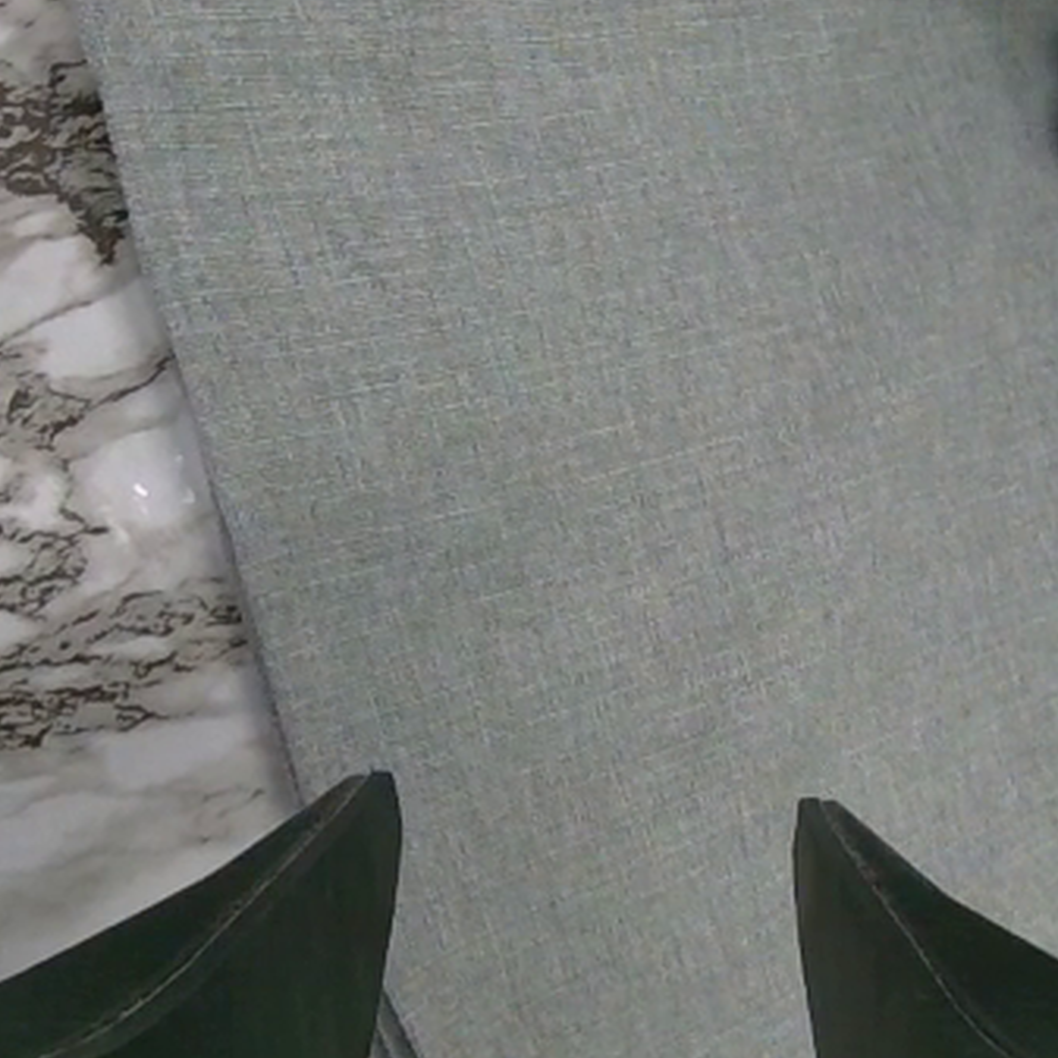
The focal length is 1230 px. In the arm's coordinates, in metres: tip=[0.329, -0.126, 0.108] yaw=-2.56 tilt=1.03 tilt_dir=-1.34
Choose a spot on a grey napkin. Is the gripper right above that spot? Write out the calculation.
Grey napkin: pixel (654, 312)
Going straight down, the gripper lands at: (364, 800)
Gap right in the picture ≈ 0.061 m
Gap up in the picture ≈ 0.101 m
Picture right, in the arm's axes = (cos(yaw), sin(yaw)) = (cos(-2.56), sin(-2.56)) = (-0.836, -0.549)
Picture up, in the arm's axes = (-sin(yaw), cos(yaw)) = (0.549, -0.836)
Move = gap right * picture right + gap up * picture up = 0.061 * (-0.836, -0.549) + 0.101 * (0.549, -0.836) = (0.004, -0.118) m
New position = tip + move = (0.329, -0.126) + (0.004, -0.118) = (0.333, -0.244) m
Length of the move = sqrt(0.004^2 + (-0.118)^2) = 0.118 m
Lined up (within 0.02 m)? 0.118 >= 0.02, so no
